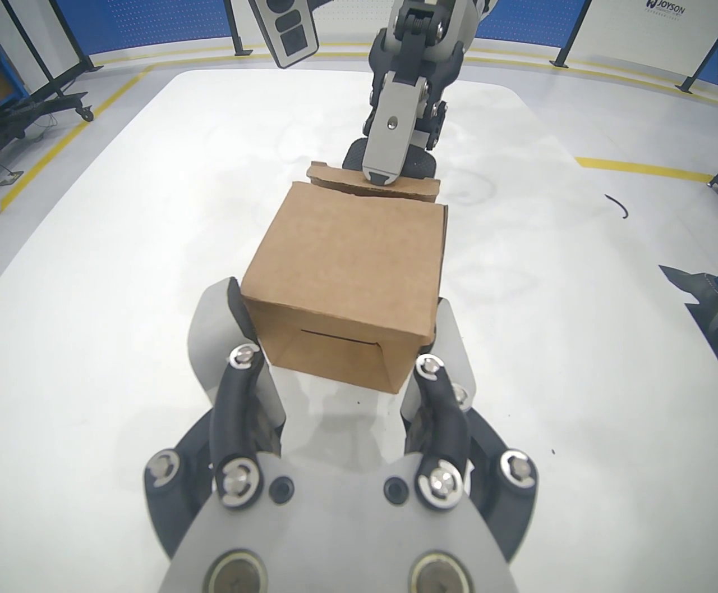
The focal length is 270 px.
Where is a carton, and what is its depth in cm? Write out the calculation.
Pixel: (354, 253)
Edges: (246, 271), (438, 302)
Size in the image = √((438 − 246)² + (302 − 271)²) = 194 px
Real size ≈ 7.8 cm
Distance from the camera = focal length × real size / size in the image = 270 × 7.8 / 194 = 10.9 cm
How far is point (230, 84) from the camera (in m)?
0.415
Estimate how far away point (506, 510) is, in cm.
6.1
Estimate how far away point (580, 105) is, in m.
1.769
